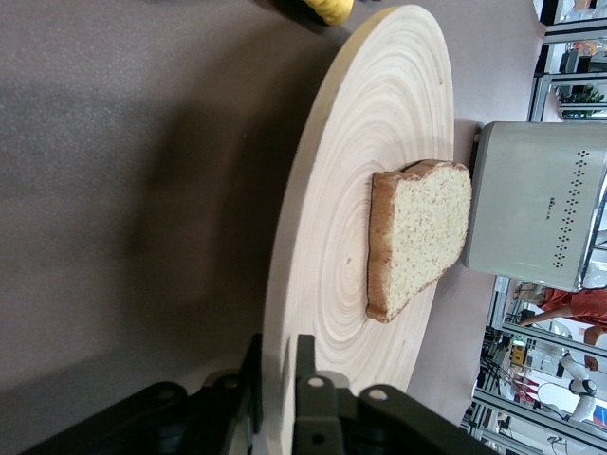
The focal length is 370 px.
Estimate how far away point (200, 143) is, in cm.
15.1
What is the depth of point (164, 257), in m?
0.147
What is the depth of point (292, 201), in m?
0.124
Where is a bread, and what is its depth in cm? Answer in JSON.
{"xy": [420, 204], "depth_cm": 27.2}
